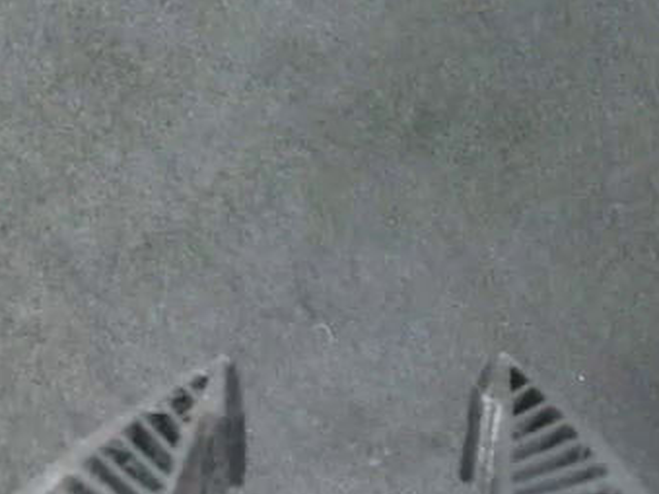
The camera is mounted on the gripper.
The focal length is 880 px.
Give the depth of point (370, 142) relative to the camera.

0.202 meters

How far do you reckon point (549, 102) is from point (370, 142)?

0.040 meters

Find the depth of point (549, 102).

0.197 meters

So is point (626, 263) further from the camera than 0.4 meters, would you say? (yes/no)

no

What's the camera depth reading for point (181, 294)?

0.205 meters

What's the distance to point (370, 483) from the camera position?

0.195 meters

Estimate the true distance between point (605, 158) and point (370, 483).

0.088 meters

